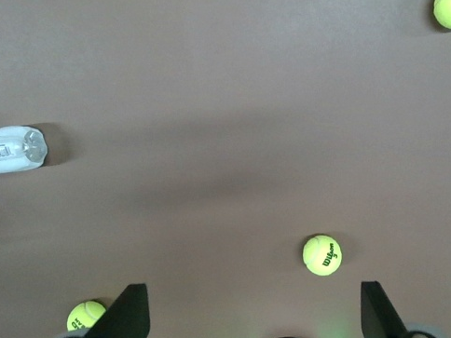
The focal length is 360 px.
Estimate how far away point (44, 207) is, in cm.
65.2
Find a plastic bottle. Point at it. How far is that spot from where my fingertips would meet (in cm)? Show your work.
Where the fingertips would meet: at (255, 287), depth: about 16.4 cm
Plastic bottle: at (6, 150), depth: about 54.7 cm
Forward = object depth - fingertip depth = 54.7 - 16.4 = 38.3 cm
Right of the fingertips: about -40.6 cm
Down from the fingertips: about -6.8 cm
Straight-line distance = sqrt(forward^2 + right^2 + down^2) = sqrt(38.3^2 + (-40.6)^2 + (-6.8)^2) = 56.2 cm
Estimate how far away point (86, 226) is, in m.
0.661
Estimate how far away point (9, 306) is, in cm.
70.9
